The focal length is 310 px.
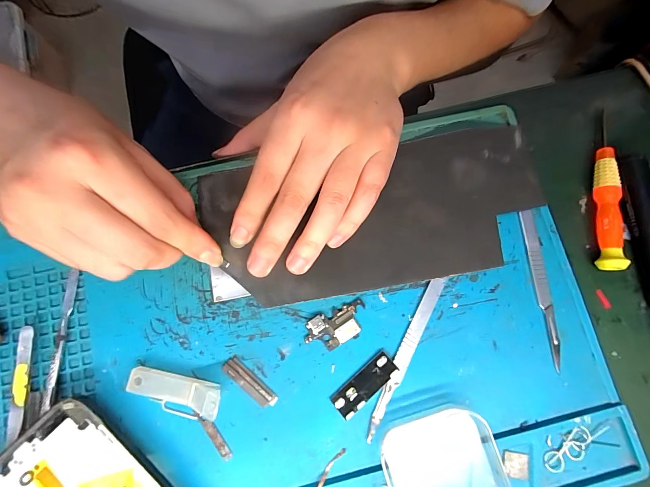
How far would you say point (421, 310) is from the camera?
200 mm

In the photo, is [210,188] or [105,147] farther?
[210,188]

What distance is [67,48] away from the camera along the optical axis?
1.14 metres

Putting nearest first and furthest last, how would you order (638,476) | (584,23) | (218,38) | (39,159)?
(39,159) < (638,476) < (218,38) < (584,23)

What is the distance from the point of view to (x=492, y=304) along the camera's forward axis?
0.20m

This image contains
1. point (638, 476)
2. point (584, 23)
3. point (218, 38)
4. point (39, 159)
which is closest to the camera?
point (39, 159)

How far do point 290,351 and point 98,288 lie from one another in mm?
129

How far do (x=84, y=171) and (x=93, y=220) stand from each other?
0.02 metres

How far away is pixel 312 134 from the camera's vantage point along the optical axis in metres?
0.18

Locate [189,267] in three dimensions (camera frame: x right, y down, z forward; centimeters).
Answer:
(-8.8, 1.6, 20.6)

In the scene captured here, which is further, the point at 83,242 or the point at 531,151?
the point at 531,151

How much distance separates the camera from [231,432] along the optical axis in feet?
0.62

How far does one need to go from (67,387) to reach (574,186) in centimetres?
35.6

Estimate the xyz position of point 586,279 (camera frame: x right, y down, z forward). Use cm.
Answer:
(17.1, 2.4, 20.1)

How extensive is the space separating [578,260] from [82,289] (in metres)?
0.32

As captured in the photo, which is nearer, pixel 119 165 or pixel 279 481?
pixel 119 165

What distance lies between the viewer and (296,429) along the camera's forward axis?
187mm

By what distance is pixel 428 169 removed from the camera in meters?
0.21

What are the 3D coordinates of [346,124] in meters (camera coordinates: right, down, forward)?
(0.013, -0.069, 0.183)

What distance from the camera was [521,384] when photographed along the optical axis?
19.2 centimetres

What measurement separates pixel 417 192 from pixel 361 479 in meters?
0.18

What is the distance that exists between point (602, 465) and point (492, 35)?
0.33 m

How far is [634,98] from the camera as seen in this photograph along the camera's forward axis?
9.02 inches
